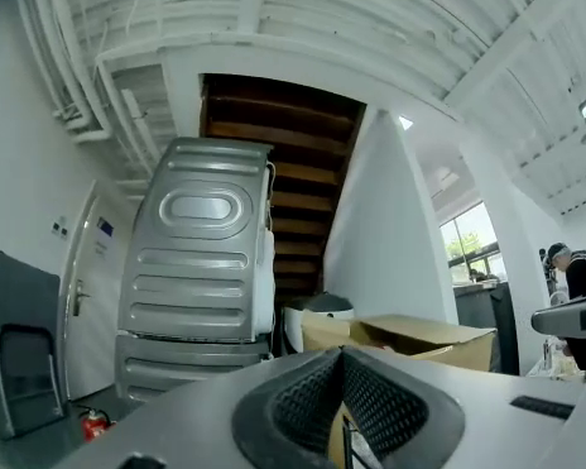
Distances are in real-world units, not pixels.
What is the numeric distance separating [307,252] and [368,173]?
1036mm

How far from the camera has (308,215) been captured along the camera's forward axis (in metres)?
1.97

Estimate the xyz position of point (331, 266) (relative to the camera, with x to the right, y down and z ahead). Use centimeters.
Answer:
(45.7, 37.9, 223.4)

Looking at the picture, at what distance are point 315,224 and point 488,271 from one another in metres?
4.25

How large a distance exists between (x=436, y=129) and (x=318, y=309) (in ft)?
5.89

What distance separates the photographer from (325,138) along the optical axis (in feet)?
5.16

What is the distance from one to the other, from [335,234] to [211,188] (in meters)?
1.68

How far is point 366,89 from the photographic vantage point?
1.12 metres

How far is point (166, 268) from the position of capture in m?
0.61

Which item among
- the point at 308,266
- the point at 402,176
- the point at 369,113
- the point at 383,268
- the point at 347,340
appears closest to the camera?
the point at 347,340

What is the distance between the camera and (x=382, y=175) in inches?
51.54

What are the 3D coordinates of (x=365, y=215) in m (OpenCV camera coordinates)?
(0.598, -0.168, 1.510)

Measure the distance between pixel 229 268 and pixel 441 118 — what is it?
1856 mm

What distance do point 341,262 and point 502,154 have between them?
6.311ft

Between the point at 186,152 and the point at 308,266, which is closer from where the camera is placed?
the point at 186,152

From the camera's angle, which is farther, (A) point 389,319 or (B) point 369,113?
(B) point 369,113

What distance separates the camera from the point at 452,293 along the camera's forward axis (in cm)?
67.1

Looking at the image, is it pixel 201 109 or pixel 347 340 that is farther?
pixel 201 109

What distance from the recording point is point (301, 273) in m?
2.24

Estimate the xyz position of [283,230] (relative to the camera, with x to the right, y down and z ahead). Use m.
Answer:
(-0.094, -0.038, 1.903)

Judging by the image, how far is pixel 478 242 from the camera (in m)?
3.04

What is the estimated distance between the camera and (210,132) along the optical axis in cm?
140.4

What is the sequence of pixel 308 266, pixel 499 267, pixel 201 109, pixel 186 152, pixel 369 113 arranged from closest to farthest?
pixel 186 152 < pixel 201 109 < pixel 369 113 < pixel 308 266 < pixel 499 267
